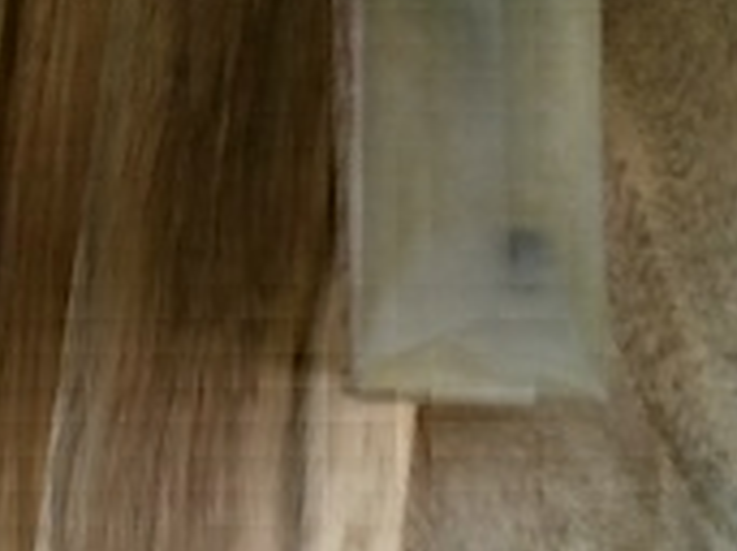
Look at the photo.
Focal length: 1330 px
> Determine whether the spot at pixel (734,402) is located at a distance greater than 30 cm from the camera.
No
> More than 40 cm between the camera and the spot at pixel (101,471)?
No
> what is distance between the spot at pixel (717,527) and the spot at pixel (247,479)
It's about 7.9 cm.
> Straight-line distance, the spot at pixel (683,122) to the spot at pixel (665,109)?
I get 0.4 cm.
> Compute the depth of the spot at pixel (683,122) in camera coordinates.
Around 24.2 cm.
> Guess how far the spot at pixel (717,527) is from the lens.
Roughly 23.2 cm from the viewpoint.
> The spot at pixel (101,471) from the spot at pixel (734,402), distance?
Straight line: 11.0 cm.
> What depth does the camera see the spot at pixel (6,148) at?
Its depth is about 24.3 cm.
